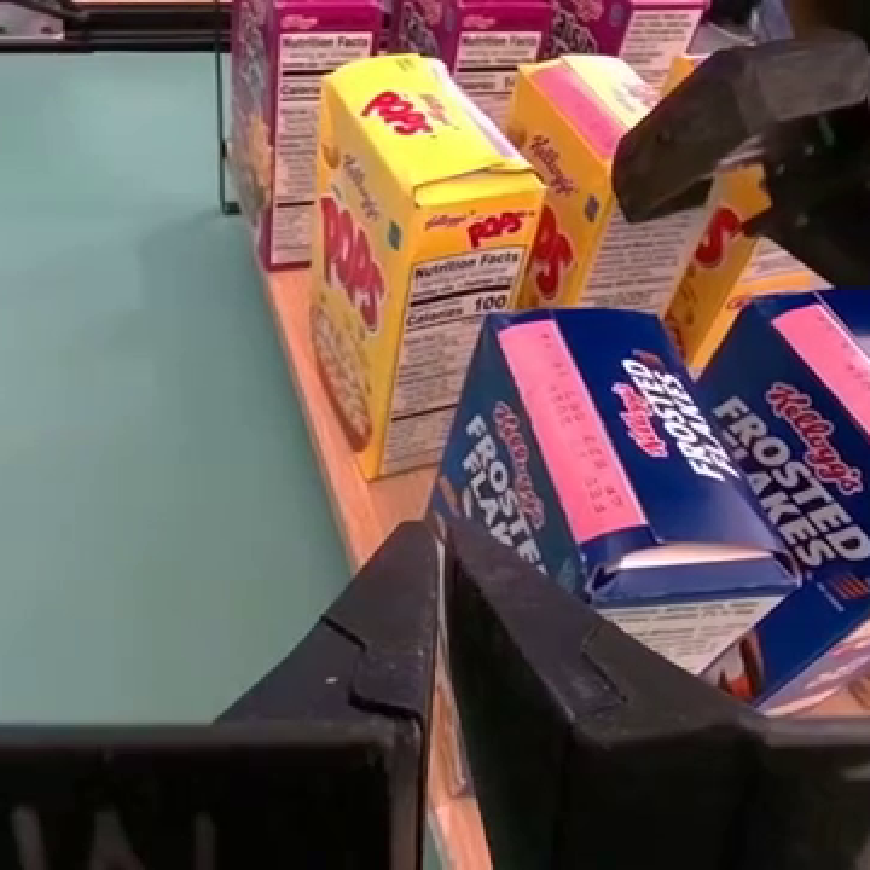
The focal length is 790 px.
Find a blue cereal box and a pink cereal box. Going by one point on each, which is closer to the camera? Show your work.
Blue cereal box: at (590, 470), depth ≈ 14.2 cm
Pink cereal box: at (274, 95), depth ≈ 30.4 cm
Comparison: 14.2 < 30.4
Closer: blue cereal box
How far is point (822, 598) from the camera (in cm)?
17.7
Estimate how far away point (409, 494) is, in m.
0.29
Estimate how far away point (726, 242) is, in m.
0.28
